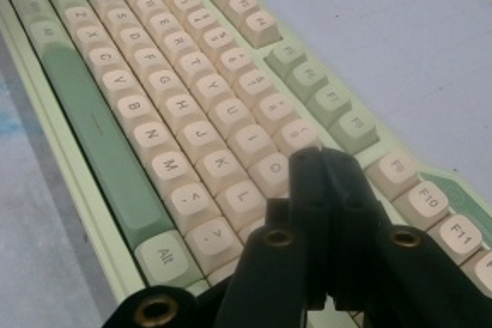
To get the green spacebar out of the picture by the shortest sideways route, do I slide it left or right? left
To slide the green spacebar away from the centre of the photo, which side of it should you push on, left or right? right
